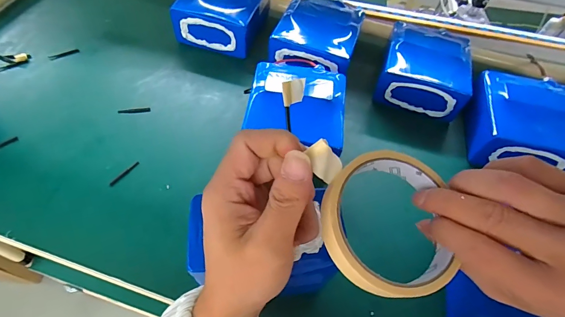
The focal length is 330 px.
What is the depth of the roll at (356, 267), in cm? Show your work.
Endpoints: (390, 150), (390, 298)
Physical size ≈ 9.3 cm
Size in pixels = 298 - 150 = 148 px
Distance from the camera = focal length * physical size / size in pixels = 330 * 9.3 / 148 = 20.7 cm
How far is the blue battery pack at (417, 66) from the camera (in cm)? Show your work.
Endpoints: (381, 71), (472, 95)
Physical size ≈ 16.8 cm
Size in pixels = sqrt((472 - 381)^2 + (95 - 71)^2) = 94 px
Distance from the camera = focal length * physical size / size in pixels = 330 * 16.8 / 94 = 59.0 cm
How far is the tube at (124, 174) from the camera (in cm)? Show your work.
Endpoints: (109, 186), (139, 162)
Physical size ≈ 5.7 cm
Size in pixels = sqrt((139 - 109)^2 + (186 - 162)^2) = 38 px
Distance from the camera = focal length * physical size / size in pixels = 330 * 5.7 / 38 = 49.5 cm
